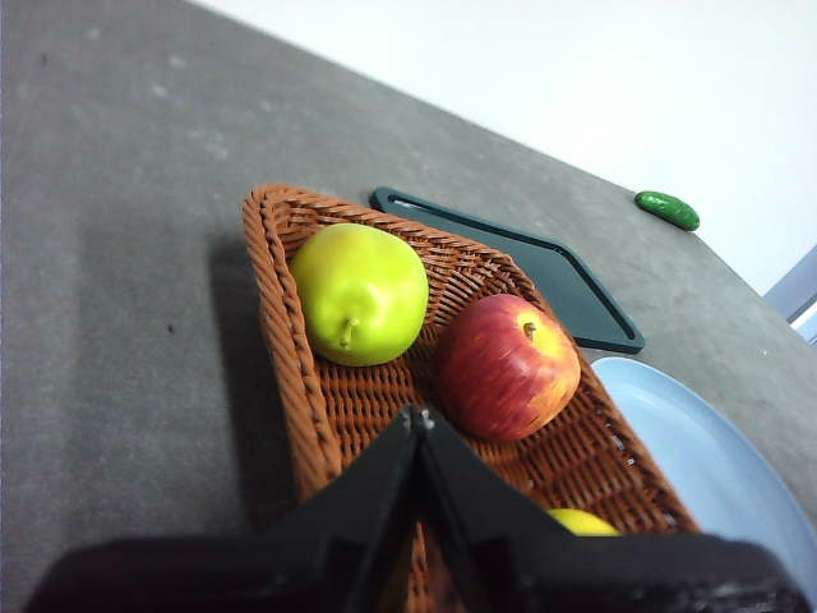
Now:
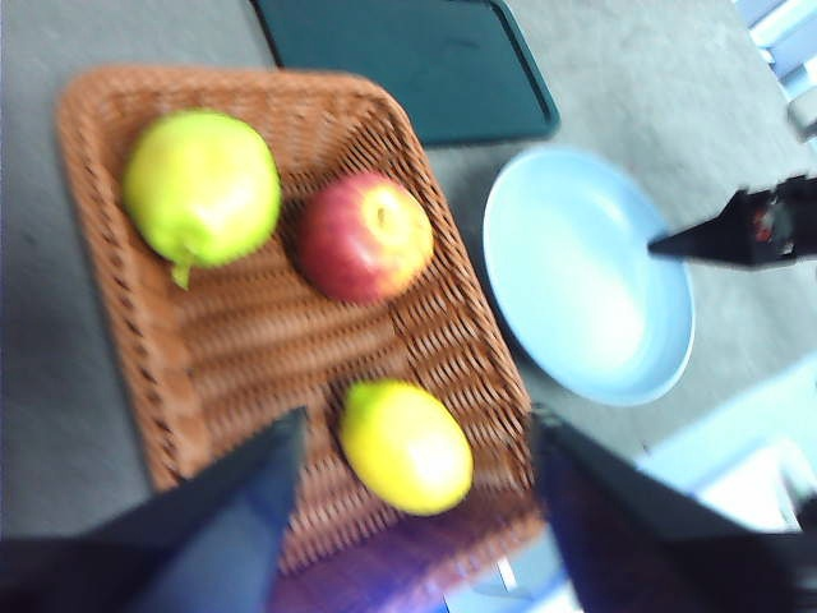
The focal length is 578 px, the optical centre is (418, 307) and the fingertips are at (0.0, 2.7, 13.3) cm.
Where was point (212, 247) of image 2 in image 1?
[372, 324]
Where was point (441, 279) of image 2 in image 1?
[584, 420]
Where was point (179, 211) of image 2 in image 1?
[349, 283]
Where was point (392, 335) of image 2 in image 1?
[528, 488]
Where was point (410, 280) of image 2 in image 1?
[558, 405]
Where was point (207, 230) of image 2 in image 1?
[374, 301]
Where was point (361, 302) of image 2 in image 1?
[497, 436]
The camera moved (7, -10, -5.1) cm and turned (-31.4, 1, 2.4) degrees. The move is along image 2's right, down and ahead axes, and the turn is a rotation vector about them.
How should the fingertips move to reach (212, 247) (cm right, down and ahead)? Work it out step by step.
In image 1: (372, 324)
Lens distortion: small
With the camera's turn undone = (372, 324) rotated by (31.4, -1, -2.4) degrees = (347, -20)
Shift in y = -20 − 247 = -267 px
Pixels from centre = -20 − 307 = -327 px
Depth = (focal length × move down − pixels from centre × move ahead) ÷ shift = (578 × (-10) − (-327) × (-5.1)) ÷ (-267) = (-5780 − 1667.7) ÷ (-267) = -7447.7 ÷ (-267) = 27.9 cm
Right of the camera = (x − centre x) × depth ÷ focal length = (212 − 418) × 27.9 ÷ 578 = -9.9 cm
Down from the camera = (y − centre y) × depth ÷ focal length = (247 − 307) × 27.9 ÷ 578 = -2.9 cm
Offset = (right, down, depth) − fingertips = (-9.9, -2.9, 27.9) − (0.0, 2.7, 13.3) = (-9.9, -5.6, 14.6) cm
Between the fingers? no
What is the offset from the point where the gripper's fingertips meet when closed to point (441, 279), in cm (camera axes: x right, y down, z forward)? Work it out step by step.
In image 1: (584, 420)
Lens distortion: small
With the camera's turn undone = (584, 420) rotated by (31.4, -1, -2.4) degrees = (579, 86)
Shift in y = 86 − 279 = -193 px
Pixels from centre = 86 − 307 = -221 px
Depth = (focal length × move down − pixels from centre × move ahead) ÷ shift = (578 × (-10) − (-221) × (-5.1)) ÷ (-193) = (-5780 − 1127.1) ÷ (-193) = -6907.1 ÷ (-193) = 35.8 cm
Right of the camera = (x − centre x) × depth ÷ focal length = (441 − 418) × 35.8 ÷ 578 = 1.4 cm
Down from the camera = (y − centre y) × depth ÷ focal length = (279 − 307) × 35.8 ÷ 578 = -1.7 cm
Offset = (right, down, depth) − fingertips = (1.4, -1.7, 35.8) − (0.0, 2.7, 13.3) = (1.4, -4.4, 22.5) cm
Between the fingers? no
